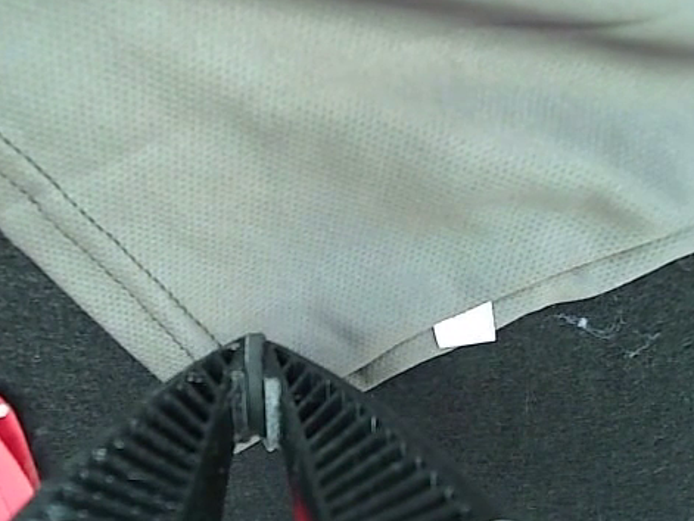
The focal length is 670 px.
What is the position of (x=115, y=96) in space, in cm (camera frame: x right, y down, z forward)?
(-4.4, -3.1, 12.6)

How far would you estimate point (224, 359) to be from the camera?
124 mm

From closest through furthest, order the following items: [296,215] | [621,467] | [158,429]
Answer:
1. [158,429]
2. [296,215]
3. [621,467]

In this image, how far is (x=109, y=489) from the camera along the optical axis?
8.8 centimetres

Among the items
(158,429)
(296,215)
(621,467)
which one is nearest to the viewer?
(158,429)

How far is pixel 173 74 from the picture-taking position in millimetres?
125

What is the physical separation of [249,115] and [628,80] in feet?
0.25

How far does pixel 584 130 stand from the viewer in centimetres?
13.9

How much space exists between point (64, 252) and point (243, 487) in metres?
0.10

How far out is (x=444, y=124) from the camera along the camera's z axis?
0.14 metres

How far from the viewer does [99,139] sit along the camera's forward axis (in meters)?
0.13

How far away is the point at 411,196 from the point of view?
14.5 centimetres

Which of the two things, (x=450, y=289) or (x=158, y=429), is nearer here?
(x=158, y=429)

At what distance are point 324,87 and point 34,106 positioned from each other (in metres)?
0.06

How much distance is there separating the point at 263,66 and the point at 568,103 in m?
0.06

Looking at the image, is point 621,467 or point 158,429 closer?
point 158,429

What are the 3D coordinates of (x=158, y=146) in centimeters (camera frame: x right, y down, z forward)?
(-3.7, -2.3, 13.1)

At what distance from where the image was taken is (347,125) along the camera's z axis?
0.435 ft

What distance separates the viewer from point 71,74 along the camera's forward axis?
12.3 cm

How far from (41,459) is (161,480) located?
117 millimetres

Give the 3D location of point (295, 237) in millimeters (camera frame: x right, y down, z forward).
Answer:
(-11, -5, 147)

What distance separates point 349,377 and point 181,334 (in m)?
0.04
